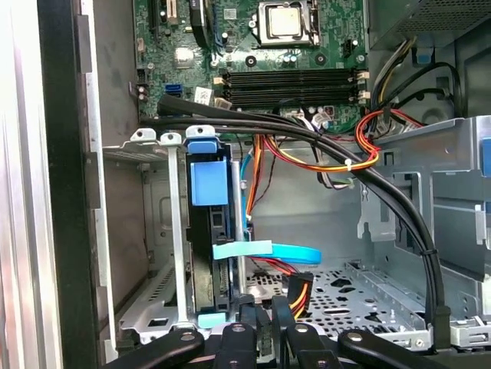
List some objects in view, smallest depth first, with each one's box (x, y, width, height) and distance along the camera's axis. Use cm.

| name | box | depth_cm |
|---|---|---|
| black cable bundle | [141, 95, 309, 254] | 18.0 |
| black power connector | [287, 272, 27, 39] | 19.6 |
| red and yellow wire | [246, 135, 18, 81] | 26.9 |
| green motherboard | [134, 0, 231, 132] | 31.8 |
| black RAM slot | [224, 74, 129, 9] | 32.0 |
| black RAM slot | [224, 85, 134, 12] | 32.1 |
| black RAM slot | [223, 69, 134, 9] | 32.1 |
| black cable bundle | [372, 62, 94, 55] | 32.8 |

